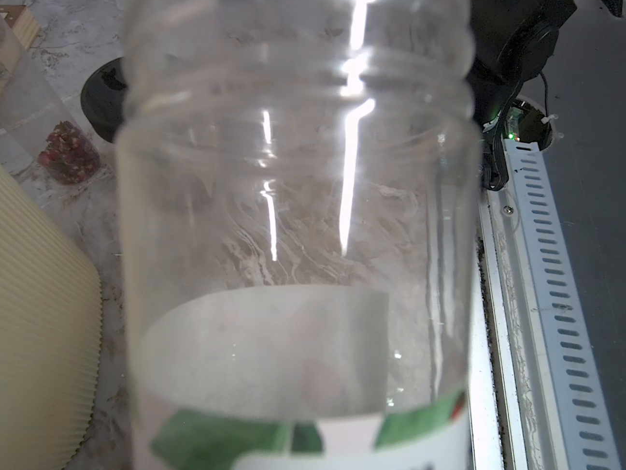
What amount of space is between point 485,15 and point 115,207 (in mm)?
401

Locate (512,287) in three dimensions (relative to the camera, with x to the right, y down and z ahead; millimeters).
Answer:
(191, 48, 323)

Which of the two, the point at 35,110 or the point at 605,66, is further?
the point at 605,66

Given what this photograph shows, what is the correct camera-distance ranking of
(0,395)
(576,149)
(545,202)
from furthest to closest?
1. (576,149)
2. (545,202)
3. (0,395)

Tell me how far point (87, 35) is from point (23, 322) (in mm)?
497

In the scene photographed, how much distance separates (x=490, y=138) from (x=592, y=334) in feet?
0.680

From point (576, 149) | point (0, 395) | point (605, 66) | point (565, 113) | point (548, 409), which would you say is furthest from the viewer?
point (605, 66)

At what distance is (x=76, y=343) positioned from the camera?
0.686 ft

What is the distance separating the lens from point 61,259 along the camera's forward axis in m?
0.217

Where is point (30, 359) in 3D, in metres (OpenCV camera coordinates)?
(-0.149, 0.061, 0.161)

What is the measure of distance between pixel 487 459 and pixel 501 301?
0.128m

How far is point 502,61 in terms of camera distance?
1.043 ft

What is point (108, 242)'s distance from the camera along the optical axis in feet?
1.051

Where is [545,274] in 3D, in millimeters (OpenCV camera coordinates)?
(227, 37, 332)

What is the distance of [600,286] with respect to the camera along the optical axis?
328mm

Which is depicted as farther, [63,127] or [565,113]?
[565,113]

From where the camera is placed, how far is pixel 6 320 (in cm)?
15.0

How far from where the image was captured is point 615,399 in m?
0.278

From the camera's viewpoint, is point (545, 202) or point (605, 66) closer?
point (545, 202)

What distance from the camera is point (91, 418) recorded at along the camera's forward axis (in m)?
0.237

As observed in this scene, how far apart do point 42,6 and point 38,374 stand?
0.620m

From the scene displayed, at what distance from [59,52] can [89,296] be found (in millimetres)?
414

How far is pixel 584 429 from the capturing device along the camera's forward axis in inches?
10.46
